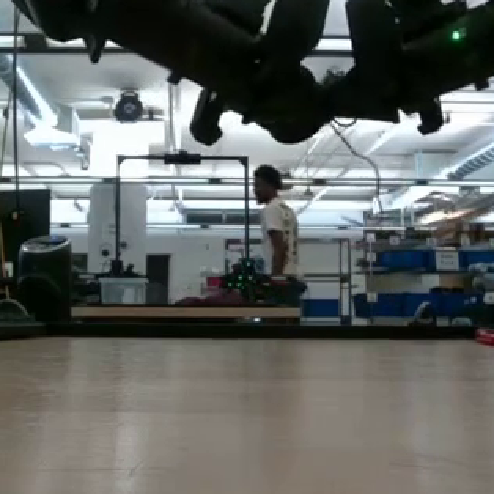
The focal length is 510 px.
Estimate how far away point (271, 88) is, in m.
0.418
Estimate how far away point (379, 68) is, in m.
0.376
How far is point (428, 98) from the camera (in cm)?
43.7
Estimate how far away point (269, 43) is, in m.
0.367
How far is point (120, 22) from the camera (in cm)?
38.4
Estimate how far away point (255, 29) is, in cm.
41.4
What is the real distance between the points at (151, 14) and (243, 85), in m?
0.096
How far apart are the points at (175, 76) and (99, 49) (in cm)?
6.9
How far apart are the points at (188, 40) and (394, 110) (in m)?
0.207
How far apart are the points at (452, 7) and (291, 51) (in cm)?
15.8
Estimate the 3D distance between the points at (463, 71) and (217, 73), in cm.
19.4
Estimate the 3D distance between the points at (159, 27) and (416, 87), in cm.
21.2
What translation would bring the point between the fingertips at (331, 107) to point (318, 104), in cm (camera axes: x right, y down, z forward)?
-1.6, 0.2, -1.7
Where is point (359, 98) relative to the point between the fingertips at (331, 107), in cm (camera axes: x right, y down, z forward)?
2.2, -0.6, -0.9
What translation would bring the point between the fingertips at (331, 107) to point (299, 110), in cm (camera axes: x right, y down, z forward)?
-3.0, 0.6, -1.0
